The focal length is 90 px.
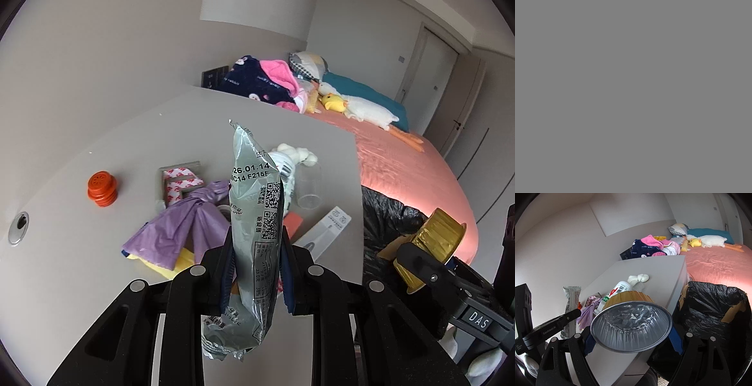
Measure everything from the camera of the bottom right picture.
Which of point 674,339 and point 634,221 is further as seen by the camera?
point 634,221

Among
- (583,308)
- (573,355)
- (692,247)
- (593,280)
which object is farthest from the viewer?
(692,247)

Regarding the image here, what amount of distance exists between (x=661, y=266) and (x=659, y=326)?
30.2 cm

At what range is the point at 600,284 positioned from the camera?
17.80 inches

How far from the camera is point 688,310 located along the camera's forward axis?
398 millimetres

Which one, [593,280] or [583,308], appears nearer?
[583,308]

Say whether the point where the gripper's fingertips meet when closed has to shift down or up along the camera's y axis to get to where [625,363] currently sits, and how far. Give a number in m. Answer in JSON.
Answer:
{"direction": "down", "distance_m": 0.099}

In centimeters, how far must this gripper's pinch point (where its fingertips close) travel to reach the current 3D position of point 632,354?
8.5

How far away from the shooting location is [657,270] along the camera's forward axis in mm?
337

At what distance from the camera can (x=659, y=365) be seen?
0.176m

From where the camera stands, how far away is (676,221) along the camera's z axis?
71.09 inches

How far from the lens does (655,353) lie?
0.661 feet

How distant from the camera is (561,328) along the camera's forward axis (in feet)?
0.323

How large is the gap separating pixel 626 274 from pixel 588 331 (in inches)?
14.11

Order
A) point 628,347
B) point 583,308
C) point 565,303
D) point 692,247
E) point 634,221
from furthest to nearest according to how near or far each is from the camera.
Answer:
1. point 692,247
2. point 634,221
3. point 565,303
4. point 583,308
5. point 628,347

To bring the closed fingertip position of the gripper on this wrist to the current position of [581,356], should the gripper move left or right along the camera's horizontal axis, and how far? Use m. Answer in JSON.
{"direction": "left", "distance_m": 0.040}

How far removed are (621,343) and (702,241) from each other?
5.270 feet

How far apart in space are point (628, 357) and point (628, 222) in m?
0.950

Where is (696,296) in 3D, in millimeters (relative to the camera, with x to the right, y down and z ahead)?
(290, 15, 351)

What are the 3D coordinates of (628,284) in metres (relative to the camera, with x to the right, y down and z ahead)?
(-0.016, -0.026, 0.283)

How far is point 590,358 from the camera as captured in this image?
0.529 ft

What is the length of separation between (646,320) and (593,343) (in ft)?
0.237

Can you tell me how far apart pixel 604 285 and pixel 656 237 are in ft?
2.373

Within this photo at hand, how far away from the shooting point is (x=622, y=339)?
0.110m

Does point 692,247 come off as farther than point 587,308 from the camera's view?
Yes

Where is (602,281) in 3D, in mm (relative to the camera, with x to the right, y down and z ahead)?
(-174, -65, 481)

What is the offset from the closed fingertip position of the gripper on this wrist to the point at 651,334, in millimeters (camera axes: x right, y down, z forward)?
(22, 17, -21)
